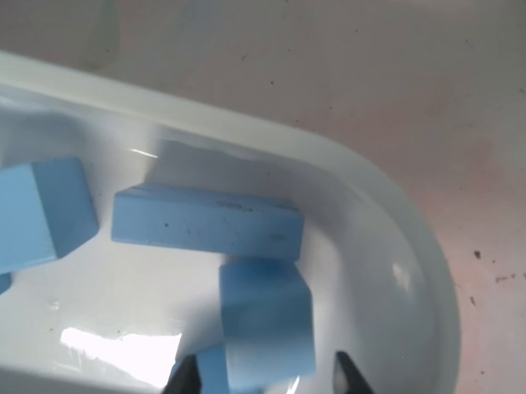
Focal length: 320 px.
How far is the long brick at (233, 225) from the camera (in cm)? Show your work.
Actual size: about 6.0 cm
Opposite edges: (112, 210), (303, 234)
Size in pixels = sqrt((303 - 112)^2 + (234 - 210)^2) = 193 px
Depth = focal length * actual size / size in pixels = 320 * 6.0 / 193 = 9.9 cm
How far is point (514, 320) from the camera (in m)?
0.148
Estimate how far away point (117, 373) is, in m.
0.137
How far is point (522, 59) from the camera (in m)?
0.135
